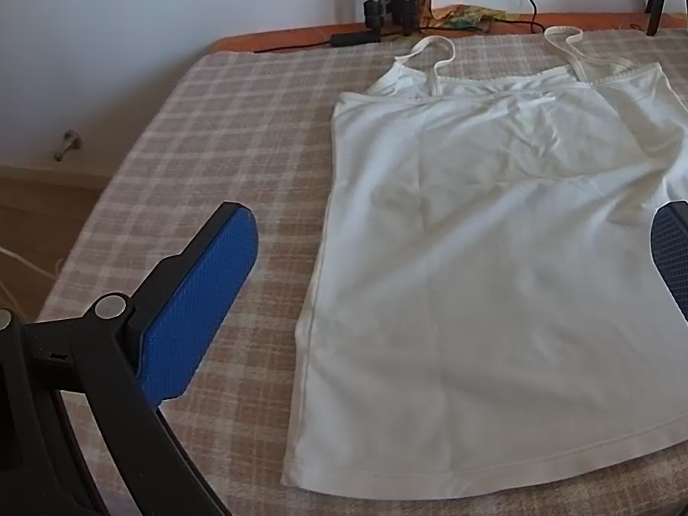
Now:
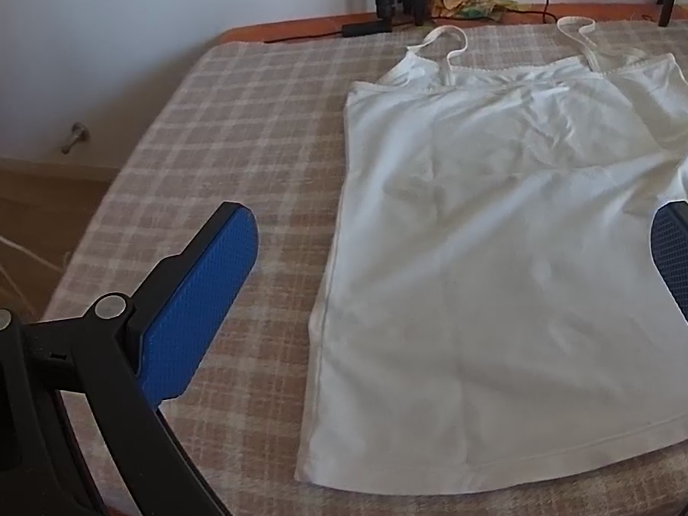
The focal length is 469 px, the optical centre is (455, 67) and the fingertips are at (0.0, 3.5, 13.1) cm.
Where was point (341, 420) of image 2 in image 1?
[327, 426]
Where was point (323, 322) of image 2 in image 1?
[309, 330]
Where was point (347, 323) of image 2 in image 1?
[334, 330]
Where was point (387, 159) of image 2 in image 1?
[374, 169]
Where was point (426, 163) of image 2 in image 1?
[413, 173]
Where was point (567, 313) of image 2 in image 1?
[551, 321]
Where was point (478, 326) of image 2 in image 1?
[463, 334]
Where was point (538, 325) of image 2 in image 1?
[522, 333]
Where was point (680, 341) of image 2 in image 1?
[666, 348]
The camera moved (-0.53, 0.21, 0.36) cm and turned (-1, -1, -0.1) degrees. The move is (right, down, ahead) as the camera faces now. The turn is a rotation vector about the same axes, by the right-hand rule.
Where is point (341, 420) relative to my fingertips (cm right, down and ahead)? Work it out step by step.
Match in image 1: (327, 426)
Lens distortion: too large to triangulate
Depth by eye: about 19.6 cm
Right of the camera: about -6.2 cm
Down from the camera: about 19.2 cm
Offset = (right, down, depth) - fingertips = (-6.2, 19.2, 19.6) - (0.0, 3.5, 13.1) = (-6.2, 15.7, 6.5) cm
Is that point where the fingertips would close? no
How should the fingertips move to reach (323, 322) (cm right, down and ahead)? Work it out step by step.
Match in image 1: (309, 330)
Lens distortion: too large to triangulate
Depth by eye: about 25.6 cm
Right of the camera: about -8.4 cm
Down from the camera: about 16.1 cm
Offset = (right, down, depth) - fingertips = (-8.4, 16.1, 25.6) - (0.0, 3.5, 13.1) = (-8.4, 12.6, 12.5) cm
Is that point where the fingertips would close? no
